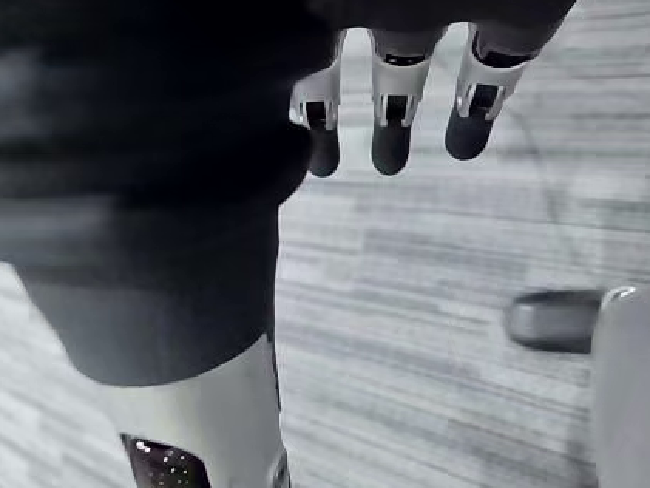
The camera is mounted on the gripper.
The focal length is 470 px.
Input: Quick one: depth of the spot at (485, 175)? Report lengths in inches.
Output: 23 in
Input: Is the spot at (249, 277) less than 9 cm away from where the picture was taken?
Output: yes
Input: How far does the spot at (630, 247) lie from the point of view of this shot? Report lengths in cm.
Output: 49 cm
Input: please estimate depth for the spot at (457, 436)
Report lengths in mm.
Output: 533 mm
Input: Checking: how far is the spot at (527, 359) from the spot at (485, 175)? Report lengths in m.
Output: 0.23 m
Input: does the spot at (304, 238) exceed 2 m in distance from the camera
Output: no
